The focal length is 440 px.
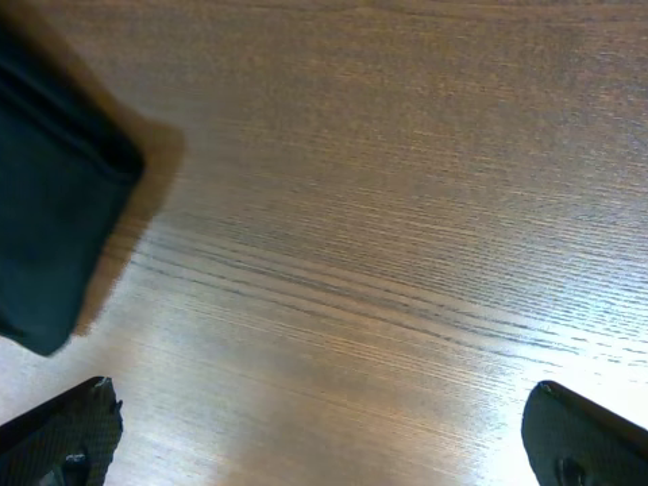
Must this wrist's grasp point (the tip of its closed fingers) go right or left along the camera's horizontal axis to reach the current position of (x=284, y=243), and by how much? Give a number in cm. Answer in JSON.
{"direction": "left", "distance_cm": 2.3}

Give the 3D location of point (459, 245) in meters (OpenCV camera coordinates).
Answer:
(0.072, 0.001, 0.233)

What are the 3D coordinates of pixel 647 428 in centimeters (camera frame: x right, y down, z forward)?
(17.7, 10.2, 23.9)

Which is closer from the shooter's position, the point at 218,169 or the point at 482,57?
the point at 482,57

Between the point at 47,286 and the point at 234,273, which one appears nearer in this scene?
the point at 234,273

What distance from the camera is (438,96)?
0.685 feet

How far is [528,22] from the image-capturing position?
187 mm

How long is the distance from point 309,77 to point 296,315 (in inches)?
5.67

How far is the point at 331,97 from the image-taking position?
0.736 ft

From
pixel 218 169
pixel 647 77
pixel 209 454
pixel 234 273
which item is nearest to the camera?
pixel 647 77

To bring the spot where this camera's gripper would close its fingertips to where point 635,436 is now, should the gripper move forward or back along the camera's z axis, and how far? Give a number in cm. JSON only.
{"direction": "back", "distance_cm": 2.8}

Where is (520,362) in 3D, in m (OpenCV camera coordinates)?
(0.111, 0.068, 0.247)

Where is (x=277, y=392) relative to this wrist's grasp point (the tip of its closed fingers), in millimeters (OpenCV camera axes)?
(-33, 72, 218)

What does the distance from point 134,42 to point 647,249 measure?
288 millimetres

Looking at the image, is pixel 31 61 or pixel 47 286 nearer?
pixel 31 61

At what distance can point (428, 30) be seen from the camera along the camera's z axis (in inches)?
7.85

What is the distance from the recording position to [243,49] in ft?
0.75

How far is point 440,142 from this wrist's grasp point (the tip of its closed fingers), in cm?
15.9

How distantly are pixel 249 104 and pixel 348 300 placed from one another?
0.13 metres

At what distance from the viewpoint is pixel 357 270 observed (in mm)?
257

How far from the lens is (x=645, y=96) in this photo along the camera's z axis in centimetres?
18.4

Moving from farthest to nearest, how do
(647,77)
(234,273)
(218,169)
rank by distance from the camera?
(234,273)
(218,169)
(647,77)

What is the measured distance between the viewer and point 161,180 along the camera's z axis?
0.28 metres

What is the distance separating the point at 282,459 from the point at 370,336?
14.2cm

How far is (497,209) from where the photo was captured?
220mm

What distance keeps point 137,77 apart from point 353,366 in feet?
0.72

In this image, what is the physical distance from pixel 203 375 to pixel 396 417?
5.74 inches
